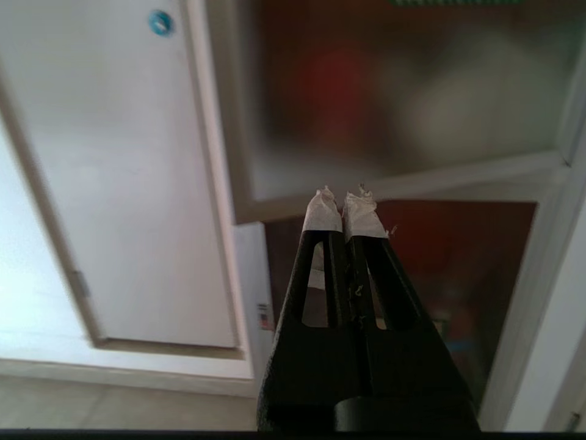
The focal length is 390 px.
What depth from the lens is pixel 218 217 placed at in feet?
3.697

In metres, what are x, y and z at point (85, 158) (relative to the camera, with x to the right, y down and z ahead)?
(-0.572, -0.169, 1.106)

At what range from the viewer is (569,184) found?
699mm

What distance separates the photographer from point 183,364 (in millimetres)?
1402

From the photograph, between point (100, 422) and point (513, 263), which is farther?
point (100, 422)

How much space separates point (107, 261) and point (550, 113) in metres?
1.240

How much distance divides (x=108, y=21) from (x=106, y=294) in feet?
2.776

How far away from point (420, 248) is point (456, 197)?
133 millimetres

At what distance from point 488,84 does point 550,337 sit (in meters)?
0.546

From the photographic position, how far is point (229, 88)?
48.1 centimetres

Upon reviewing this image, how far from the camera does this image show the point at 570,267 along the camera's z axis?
0.745m

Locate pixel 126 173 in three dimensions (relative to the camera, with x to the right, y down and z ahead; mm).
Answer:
(-460, -129, 1107)

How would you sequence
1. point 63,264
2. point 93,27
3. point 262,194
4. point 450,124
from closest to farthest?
point 262,194, point 450,124, point 93,27, point 63,264

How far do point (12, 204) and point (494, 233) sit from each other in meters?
1.302

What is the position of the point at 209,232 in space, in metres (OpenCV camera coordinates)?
(-0.241, 0.036, 1.156)

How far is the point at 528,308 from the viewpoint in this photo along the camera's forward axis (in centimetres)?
85.1

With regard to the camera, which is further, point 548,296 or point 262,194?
point 548,296

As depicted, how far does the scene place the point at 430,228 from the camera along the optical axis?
803 mm

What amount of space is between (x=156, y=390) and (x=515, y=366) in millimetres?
1209

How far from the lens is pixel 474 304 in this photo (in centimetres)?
87.6

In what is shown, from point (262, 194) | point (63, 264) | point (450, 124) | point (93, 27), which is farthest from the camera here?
point (63, 264)

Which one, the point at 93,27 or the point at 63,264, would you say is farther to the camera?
the point at 63,264

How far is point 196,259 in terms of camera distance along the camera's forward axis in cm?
121.1
